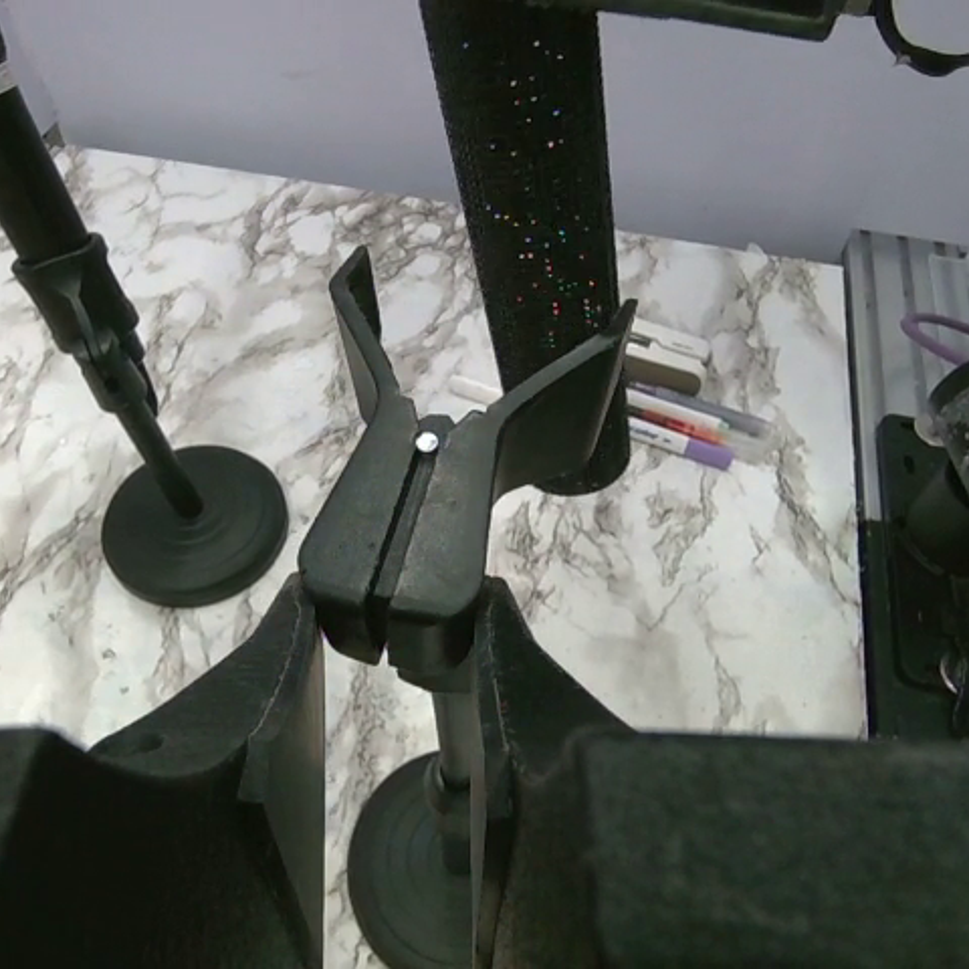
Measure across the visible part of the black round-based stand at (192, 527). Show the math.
True span ≈ 11.0 cm
Opposite edges: (109, 565), (280, 489)
Span in pixels = sqrt((280 - 109)^2 + (565 - 489)^2) = 187 px
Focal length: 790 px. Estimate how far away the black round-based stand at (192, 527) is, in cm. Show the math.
Depth = focal length * true span / span in pixels = 790 * 11.0 / 187 = 46.5 cm
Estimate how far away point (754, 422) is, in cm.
54.0
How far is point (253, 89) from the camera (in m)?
0.691
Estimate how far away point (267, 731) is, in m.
0.080
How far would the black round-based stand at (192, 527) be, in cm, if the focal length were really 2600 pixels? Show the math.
Depth = focal length * true span / span in pixels = 2600 * 11.0 / 187 = 152.9 cm
